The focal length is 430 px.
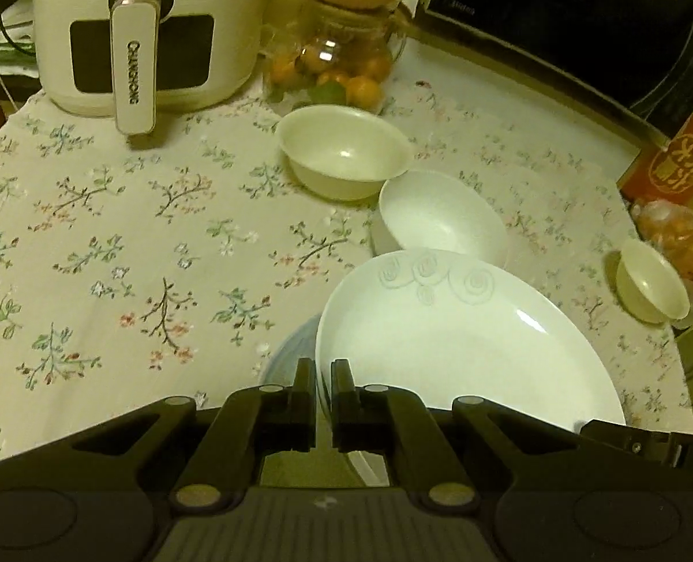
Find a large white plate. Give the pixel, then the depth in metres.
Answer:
(466, 340), 0.212 metres

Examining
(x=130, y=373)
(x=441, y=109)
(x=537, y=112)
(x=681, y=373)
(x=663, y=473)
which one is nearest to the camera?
(x=663, y=473)

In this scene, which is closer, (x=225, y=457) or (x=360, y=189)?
(x=225, y=457)

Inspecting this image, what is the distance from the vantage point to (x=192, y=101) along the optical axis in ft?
1.234

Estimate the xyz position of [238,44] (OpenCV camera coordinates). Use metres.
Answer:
(-0.102, -0.228, 0.358)

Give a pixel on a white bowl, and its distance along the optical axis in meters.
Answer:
(443, 219), 0.370 meters

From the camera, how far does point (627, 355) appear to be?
1.240 feet

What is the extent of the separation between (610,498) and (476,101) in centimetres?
63.3

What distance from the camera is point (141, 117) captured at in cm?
30.4

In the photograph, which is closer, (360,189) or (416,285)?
(416,285)

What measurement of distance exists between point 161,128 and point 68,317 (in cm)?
20.7

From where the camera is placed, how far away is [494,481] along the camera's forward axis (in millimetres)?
71

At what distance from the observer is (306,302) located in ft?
0.995

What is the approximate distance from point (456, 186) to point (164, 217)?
0.245 metres

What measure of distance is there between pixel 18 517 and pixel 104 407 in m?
0.203

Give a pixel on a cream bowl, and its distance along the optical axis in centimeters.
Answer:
(345, 158), 40.2 centimeters

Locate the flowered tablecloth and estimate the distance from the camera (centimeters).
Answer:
(97, 253), 27.3 centimeters

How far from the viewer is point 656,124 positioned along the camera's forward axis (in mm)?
509

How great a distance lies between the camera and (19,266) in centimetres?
24.7

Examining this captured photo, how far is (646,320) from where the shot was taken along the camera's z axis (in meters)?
0.406

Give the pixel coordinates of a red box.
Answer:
[685,155]

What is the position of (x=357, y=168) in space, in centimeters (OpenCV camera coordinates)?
(1.1, -10.8, 40.3)
